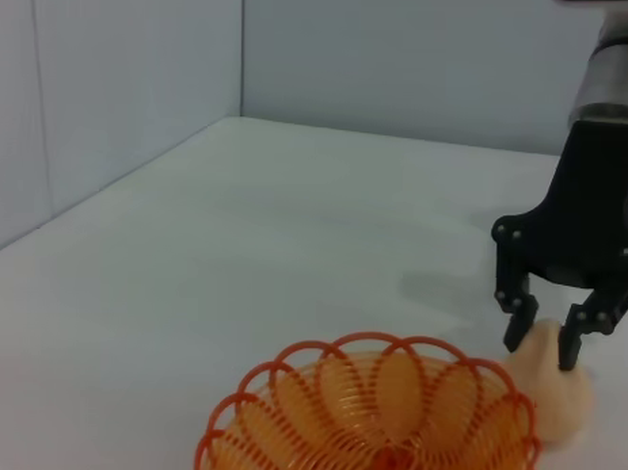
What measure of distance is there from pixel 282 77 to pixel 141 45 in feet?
0.814

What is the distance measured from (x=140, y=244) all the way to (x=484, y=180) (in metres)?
0.363

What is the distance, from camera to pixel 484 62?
0.898m

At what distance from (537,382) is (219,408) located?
178mm

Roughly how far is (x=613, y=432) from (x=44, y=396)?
1.018ft

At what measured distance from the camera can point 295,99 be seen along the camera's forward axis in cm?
97.4

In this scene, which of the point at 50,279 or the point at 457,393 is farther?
the point at 50,279

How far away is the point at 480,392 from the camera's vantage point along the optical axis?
17.32 inches

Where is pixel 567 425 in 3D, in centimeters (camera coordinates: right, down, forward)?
(13.4, 10.2, 44.8)

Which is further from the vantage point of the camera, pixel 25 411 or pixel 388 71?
pixel 388 71

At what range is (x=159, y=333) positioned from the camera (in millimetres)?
517

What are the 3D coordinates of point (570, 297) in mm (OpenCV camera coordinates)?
(182, 45, 604)

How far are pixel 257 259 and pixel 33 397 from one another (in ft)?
0.738

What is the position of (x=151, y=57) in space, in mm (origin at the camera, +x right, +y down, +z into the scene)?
(-152, -166, 772)

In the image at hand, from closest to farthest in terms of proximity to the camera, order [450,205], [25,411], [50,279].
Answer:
[25,411], [50,279], [450,205]

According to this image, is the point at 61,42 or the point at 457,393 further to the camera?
the point at 61,42

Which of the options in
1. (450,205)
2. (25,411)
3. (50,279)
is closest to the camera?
(25,411)

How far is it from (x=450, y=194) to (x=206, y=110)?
0.291 m

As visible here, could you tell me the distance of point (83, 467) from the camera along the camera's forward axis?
396 mm

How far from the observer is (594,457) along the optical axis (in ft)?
1.433

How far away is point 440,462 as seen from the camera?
41.6 centimetres

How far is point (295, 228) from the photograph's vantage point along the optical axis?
688 millimetres

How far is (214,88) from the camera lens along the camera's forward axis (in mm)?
913
